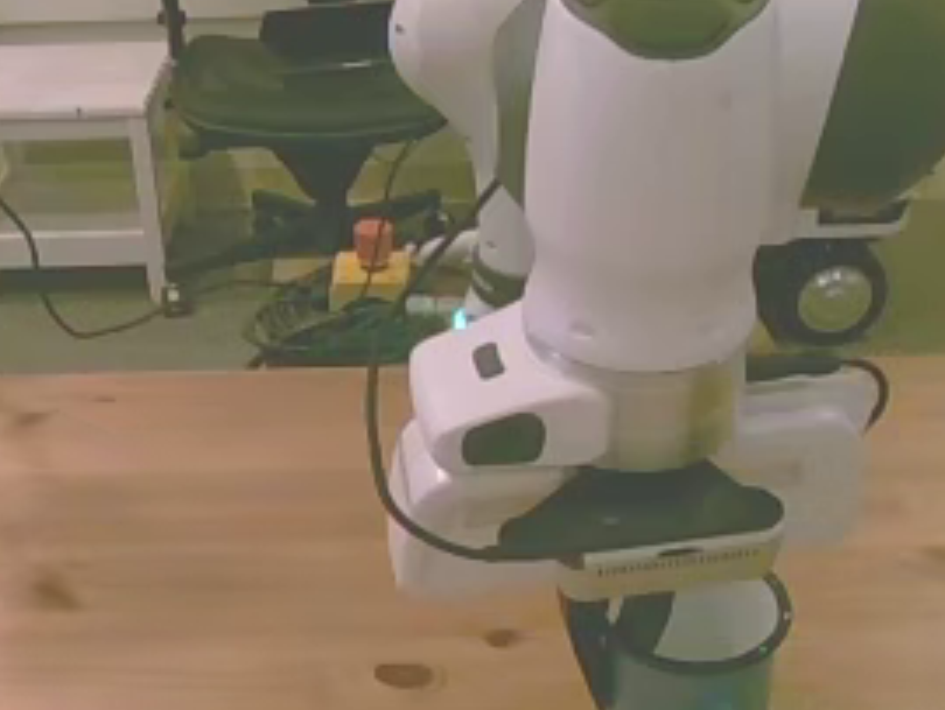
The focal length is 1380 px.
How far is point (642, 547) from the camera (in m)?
0.581
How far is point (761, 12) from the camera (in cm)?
43.8
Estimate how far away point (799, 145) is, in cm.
52.3
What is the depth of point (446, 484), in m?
0.537
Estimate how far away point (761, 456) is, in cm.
55.8
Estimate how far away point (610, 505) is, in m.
0.565
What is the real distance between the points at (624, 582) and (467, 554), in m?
0.080
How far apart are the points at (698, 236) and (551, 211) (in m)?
0.051
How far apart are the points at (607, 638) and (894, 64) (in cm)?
26.7
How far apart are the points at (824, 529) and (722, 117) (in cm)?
22.0
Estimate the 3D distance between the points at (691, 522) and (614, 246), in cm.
15.6
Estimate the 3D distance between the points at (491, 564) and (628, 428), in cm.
9.7
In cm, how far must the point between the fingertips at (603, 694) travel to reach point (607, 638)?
5.1
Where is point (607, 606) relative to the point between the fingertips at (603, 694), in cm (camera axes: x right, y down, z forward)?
-0.8, -4.7, -5.2
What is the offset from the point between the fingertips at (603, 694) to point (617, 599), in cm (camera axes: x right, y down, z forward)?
-0.4, -5.1, -5.4
